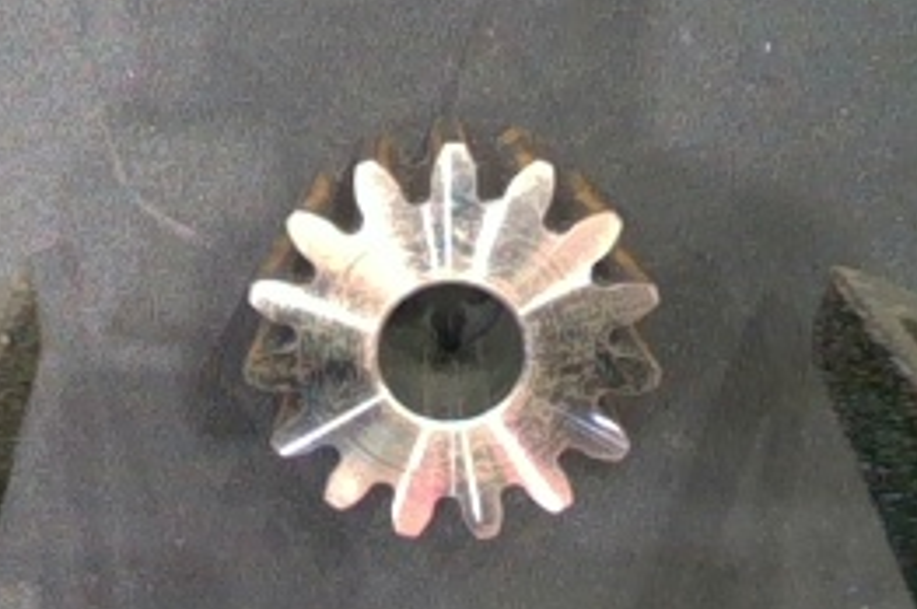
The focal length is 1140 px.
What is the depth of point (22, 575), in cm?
15.6
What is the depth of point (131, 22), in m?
0.13
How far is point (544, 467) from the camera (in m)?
0.12
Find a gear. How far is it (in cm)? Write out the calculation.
Pixel: (460, 337)
Edges: (293, 367), (652, 306)
Apparent span = sqrt((652 - 293)^2 + (367 - 306)^2) = 364 px
Actual span: about 3.7 cm
Distance from the camera = focal length * actual span / apparent span = 1140 * 3.7 / 364 = 11.6 cm
